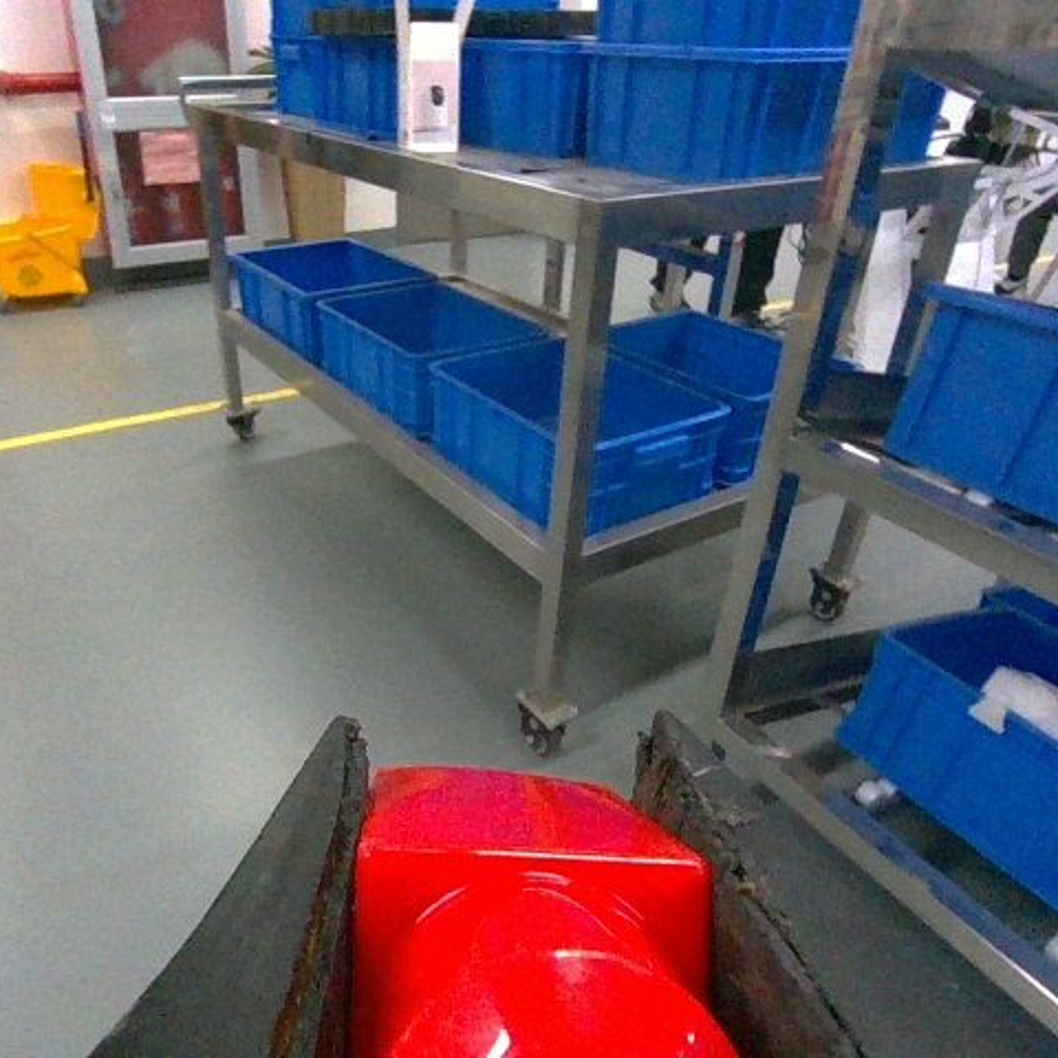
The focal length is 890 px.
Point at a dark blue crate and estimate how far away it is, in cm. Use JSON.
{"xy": [684, 428], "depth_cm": 136.0}
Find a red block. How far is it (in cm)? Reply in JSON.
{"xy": [532, 920], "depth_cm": 7.5}
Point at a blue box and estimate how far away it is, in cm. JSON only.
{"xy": [1012, 391], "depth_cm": 82.9}
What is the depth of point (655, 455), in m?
1.352
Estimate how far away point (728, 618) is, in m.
1.121
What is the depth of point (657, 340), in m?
1.859
